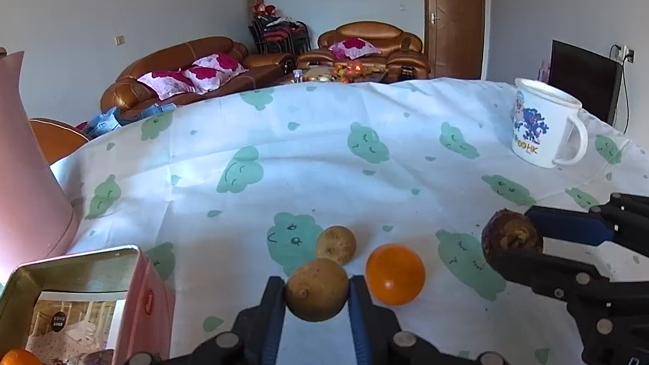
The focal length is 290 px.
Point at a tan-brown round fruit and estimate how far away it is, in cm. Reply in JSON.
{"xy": [317, 286], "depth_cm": 10.7}
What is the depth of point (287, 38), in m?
3.328
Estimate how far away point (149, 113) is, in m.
1.260
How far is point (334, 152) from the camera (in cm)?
31.6
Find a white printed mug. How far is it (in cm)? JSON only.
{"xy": [544, 121], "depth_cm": 25.1}
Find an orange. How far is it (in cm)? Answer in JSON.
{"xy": [394, 273], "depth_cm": 15.3}
